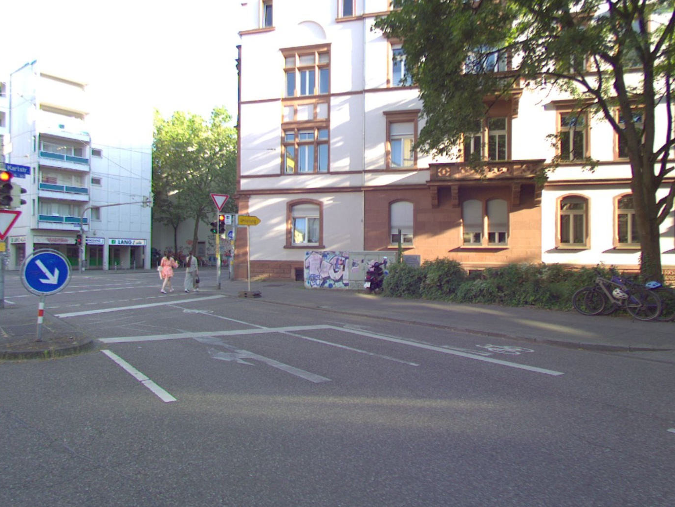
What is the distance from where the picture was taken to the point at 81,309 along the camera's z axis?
13.0m

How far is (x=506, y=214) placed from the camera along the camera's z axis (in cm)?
2328

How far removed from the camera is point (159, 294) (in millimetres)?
19257

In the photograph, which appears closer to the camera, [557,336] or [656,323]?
[557,336]

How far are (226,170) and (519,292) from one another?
189 ft

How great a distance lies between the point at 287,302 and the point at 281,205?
10.4 meters

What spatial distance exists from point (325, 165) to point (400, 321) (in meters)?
20.7

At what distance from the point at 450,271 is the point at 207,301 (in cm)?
839

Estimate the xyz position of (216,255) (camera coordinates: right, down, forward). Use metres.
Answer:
(-16.56, 0.25, 66.93)

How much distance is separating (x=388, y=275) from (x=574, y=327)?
10.1 m

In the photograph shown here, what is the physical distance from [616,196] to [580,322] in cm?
1358

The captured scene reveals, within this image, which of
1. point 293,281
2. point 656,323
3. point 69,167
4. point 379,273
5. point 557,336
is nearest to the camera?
point 557,336

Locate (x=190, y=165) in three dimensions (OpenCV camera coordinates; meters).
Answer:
(-20.50, -11.96, 68.01)

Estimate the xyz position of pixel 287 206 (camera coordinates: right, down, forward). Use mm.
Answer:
(-2697, -2443, 26152)

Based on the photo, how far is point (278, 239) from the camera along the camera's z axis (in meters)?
26.3

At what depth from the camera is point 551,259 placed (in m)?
22.7

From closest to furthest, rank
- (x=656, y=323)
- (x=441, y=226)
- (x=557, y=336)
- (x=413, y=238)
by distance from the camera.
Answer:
1. (x=557, y=336)
2. (x=656, y=323)
3. (x=441, y=226)
4. (x=413, y=238)

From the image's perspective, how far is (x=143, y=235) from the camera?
52154 millimetres

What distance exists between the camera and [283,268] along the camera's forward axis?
26.1 m

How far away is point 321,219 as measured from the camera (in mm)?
25683

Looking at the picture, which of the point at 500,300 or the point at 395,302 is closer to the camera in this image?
the point at 500,300

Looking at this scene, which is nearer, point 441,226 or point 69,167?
point 441,226

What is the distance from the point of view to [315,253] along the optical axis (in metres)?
21.1
